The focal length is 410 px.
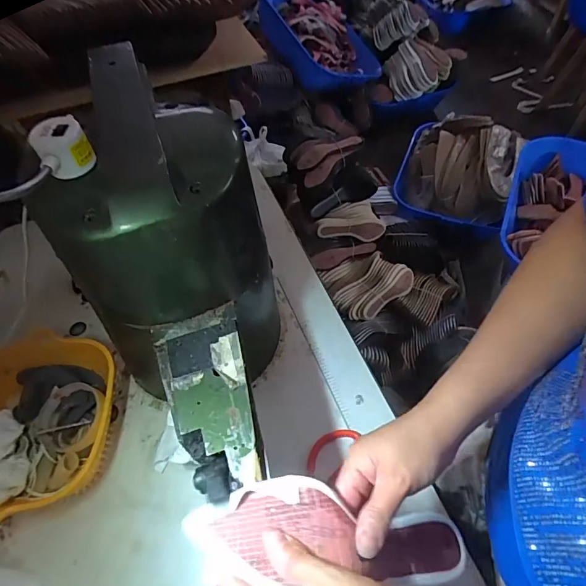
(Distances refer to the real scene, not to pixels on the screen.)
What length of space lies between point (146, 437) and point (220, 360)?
0.231 meters

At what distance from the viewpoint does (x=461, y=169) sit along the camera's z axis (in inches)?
63.77

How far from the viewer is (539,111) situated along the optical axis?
2271 mm

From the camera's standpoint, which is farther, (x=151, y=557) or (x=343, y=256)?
(x=343, y=256)

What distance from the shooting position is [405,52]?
6.852 ft

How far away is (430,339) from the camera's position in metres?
1.334

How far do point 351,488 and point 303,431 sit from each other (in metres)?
0.244

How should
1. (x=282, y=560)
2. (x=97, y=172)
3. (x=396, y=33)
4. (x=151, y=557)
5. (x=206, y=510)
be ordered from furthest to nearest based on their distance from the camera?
1. (x=396, y=33)
2. (x=151, y=557)
3. (x=97, y=172)
4. (x=206, y=510)
5. (x=282, y=560)

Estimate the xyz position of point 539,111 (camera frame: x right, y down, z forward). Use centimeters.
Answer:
(135.7, -100.0, 227.3)

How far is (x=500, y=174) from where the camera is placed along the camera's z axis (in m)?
1.602

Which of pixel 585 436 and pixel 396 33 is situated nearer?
pixel 585 436

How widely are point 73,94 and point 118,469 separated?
575mm

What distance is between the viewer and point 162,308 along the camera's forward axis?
42.6 cm

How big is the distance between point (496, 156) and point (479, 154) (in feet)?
0.236

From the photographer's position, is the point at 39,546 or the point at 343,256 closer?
the point at 39,546

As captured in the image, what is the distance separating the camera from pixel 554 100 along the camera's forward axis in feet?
7.346

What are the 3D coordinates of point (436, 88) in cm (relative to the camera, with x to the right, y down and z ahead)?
(77.3, -110.6, 222.6)

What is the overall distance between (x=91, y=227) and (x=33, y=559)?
40.1 centimetres

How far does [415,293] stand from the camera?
4.443 ft

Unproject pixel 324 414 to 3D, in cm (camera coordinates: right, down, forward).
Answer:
(4.4, 16.7, 56.7)

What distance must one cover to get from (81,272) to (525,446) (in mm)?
407

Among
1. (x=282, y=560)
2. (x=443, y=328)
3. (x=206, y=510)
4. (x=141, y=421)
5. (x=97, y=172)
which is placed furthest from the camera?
(x=443, y=328)

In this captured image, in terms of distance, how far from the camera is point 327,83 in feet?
6.808
